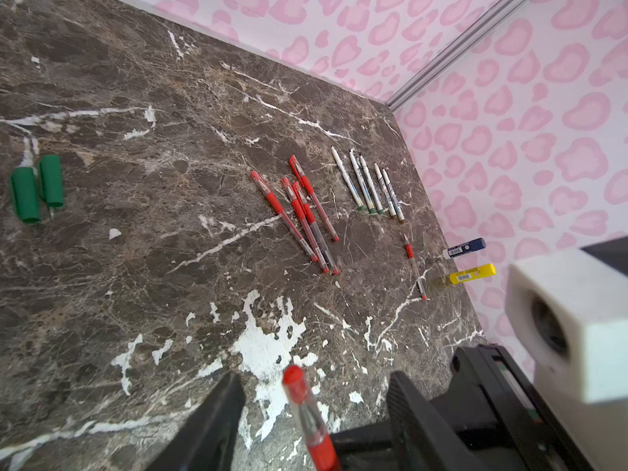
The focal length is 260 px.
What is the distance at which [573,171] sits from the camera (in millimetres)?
592

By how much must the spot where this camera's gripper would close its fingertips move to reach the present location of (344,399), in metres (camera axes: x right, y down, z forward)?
(0.040, 0.151, 0.253)

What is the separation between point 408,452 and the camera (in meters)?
0.079

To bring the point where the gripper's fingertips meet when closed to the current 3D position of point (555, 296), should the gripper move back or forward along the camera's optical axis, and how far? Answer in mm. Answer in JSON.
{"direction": "back", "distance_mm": 17}

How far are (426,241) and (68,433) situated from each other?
66.2cm

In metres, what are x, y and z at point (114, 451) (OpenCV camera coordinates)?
(-0.151, 0.153, 0.199)

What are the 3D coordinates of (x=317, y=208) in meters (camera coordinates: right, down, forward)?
(0.005, -0.041, 0.434)

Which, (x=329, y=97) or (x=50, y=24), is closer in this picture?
(x=50, y=24)

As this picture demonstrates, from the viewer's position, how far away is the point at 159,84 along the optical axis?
1.073ft

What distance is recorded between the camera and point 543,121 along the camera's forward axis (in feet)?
2.017

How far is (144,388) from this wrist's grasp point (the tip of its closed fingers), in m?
0.204

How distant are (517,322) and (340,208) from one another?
15.23 inches

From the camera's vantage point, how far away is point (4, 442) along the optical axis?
0.169 m

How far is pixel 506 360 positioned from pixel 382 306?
319mm

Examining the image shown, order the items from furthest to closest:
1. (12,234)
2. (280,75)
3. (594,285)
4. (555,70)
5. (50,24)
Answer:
(555,70), (280,75), (50,24), (12,234), (594,285)

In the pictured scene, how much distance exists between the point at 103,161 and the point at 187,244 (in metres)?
0.108

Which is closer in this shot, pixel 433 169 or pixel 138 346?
pixel 138 346

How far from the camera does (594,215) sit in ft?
1.899

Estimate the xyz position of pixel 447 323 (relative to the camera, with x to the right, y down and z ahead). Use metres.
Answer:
(0.298, 0.184, 0.589)

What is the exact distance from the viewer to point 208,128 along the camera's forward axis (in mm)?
351

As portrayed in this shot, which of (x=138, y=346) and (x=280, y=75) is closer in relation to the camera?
(x=138, y=346)

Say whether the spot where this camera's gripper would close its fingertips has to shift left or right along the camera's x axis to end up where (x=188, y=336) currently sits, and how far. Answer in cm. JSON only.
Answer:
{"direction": "left", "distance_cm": 12.0}

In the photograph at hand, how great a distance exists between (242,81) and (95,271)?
334 mm

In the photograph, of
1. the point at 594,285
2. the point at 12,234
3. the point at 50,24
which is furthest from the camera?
the point at 50,24

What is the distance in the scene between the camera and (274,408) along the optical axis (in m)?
0.286

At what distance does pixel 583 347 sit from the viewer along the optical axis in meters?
0.069

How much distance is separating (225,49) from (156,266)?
350 mm
